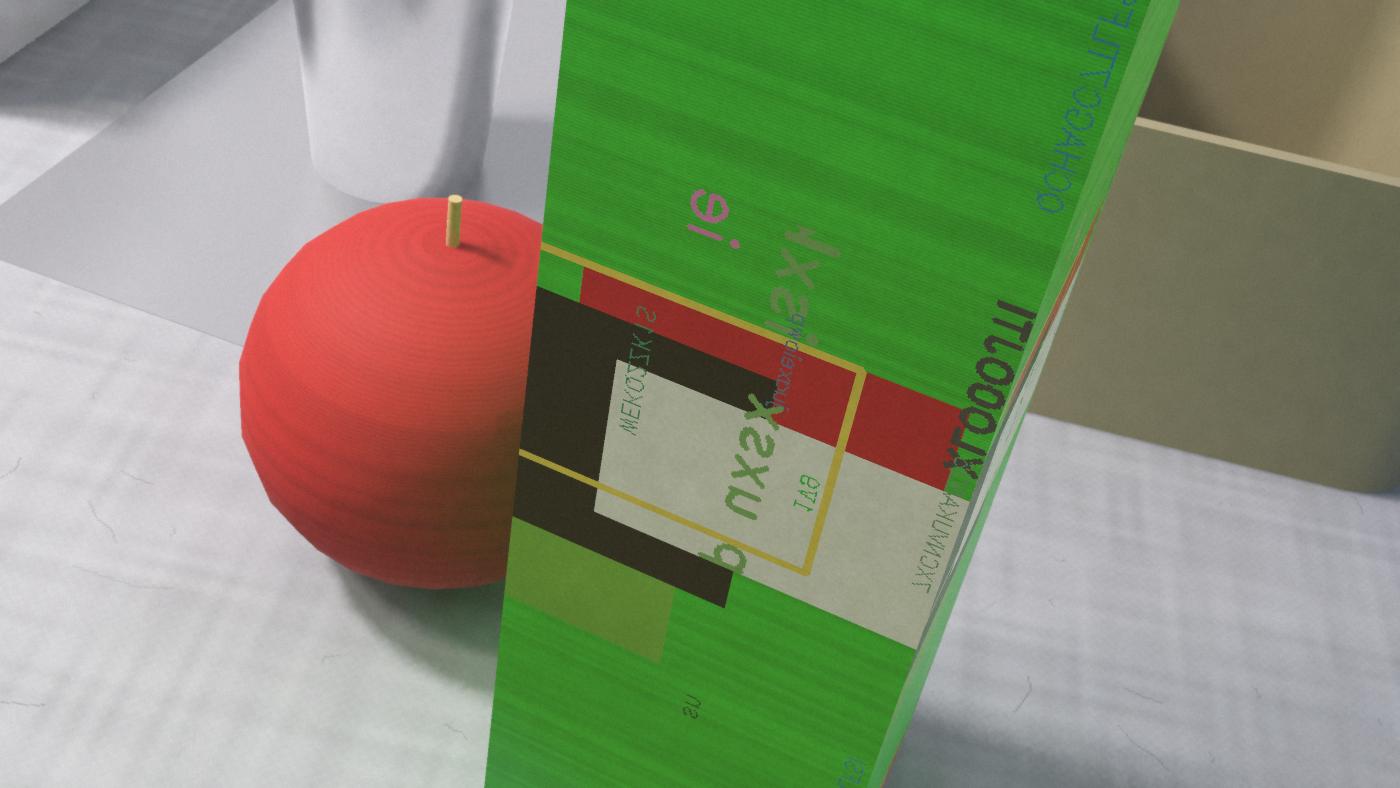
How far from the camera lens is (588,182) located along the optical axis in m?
0.192

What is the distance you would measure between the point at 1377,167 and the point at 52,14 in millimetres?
402

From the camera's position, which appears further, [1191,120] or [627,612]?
[1191,120]

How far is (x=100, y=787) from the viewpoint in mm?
286

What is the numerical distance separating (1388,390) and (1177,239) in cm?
6.6

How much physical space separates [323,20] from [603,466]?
225mm

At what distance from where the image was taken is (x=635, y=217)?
192mm

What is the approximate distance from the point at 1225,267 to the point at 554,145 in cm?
22.7

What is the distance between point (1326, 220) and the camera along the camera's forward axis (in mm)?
358

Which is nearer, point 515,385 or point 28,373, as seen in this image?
point 515,385

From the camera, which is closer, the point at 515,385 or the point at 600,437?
the point at 600,437

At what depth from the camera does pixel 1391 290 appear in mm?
366

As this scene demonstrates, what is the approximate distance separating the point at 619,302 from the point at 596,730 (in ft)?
0.271

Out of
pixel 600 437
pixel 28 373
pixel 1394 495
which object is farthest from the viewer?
pixel 1394 495

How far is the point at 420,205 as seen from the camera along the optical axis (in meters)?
0.312

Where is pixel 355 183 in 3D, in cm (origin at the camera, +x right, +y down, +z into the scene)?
(-9.3, -5.7, 43.2)

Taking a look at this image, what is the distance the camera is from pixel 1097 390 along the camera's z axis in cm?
39.9

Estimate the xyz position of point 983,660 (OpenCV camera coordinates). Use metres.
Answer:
(0.061, 0.057, 0.341)

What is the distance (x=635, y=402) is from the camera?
0.209 meters

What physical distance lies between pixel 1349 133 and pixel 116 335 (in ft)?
1.211

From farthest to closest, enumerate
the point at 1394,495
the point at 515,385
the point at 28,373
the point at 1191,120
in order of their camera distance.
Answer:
1. the point at 1191,120
2. the point at 1394,495
3. the point at 28,373
4. the point at 515,385

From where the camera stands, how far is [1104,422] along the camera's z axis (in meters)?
0.405

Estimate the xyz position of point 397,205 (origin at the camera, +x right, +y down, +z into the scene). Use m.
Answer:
(-0.060, -0.037, 0.315)
